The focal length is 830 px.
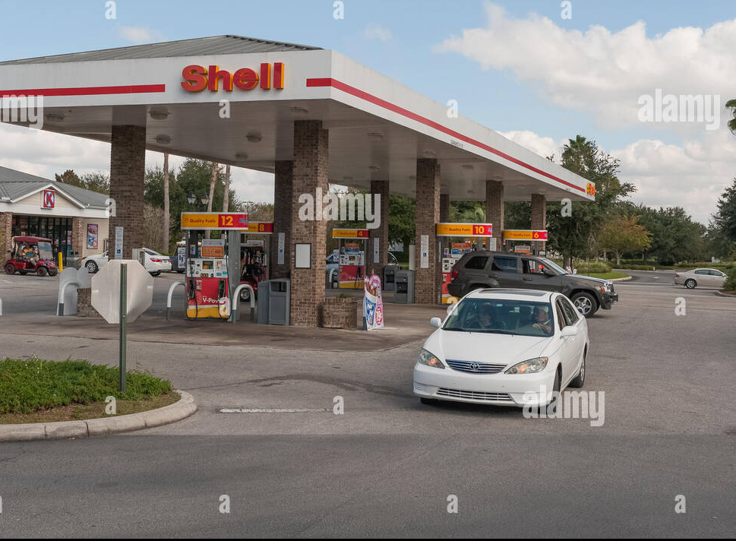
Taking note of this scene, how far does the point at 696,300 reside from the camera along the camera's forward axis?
36827 millimetres

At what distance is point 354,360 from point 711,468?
25.5ft

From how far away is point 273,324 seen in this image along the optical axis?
2014cm

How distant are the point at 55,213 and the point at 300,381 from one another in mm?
43170

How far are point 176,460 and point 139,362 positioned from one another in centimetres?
635

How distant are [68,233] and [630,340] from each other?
4386cm

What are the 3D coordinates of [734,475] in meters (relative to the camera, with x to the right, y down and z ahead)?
(3.23, 1.80, 7.49)

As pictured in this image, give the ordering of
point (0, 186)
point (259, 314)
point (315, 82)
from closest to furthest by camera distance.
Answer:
1. point (315, 82)
2. point (259, 314)
3. point (0, 186)

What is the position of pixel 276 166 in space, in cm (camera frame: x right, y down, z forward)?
(-365, -411, 3262)

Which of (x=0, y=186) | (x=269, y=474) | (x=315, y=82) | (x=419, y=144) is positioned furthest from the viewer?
(x=0, y=186)

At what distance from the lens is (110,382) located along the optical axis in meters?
10.2

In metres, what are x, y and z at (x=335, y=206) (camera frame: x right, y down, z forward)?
(-2.45, -4.80, 61.71)

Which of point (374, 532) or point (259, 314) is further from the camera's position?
point (259, 314)

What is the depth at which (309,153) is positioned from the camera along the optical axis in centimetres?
1957

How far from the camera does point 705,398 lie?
11.7 m

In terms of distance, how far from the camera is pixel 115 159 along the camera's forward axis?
21.3m

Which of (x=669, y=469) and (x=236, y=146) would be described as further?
(x=236, y=146)

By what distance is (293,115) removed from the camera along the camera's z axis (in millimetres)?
19888

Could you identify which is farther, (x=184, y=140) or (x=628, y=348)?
(x=184, y=140)

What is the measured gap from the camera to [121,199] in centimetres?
2094

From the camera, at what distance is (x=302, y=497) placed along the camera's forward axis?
21.2 feet

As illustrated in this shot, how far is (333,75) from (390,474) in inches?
447
